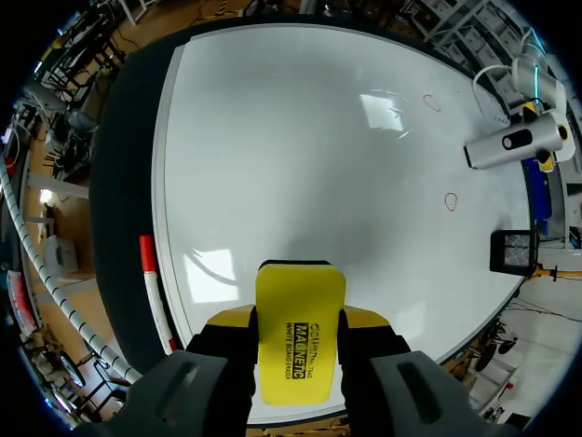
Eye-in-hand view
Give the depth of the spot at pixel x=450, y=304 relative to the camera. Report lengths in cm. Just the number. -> 19.3
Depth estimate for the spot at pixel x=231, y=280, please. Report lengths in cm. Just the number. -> 17.0
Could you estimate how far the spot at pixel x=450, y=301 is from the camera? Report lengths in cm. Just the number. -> 19.3
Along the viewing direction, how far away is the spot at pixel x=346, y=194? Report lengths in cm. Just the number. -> 18.6
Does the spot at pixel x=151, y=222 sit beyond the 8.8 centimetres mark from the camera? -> yes
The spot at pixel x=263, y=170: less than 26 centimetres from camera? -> yes
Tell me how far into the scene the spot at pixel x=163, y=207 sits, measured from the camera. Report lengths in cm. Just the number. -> 16.8
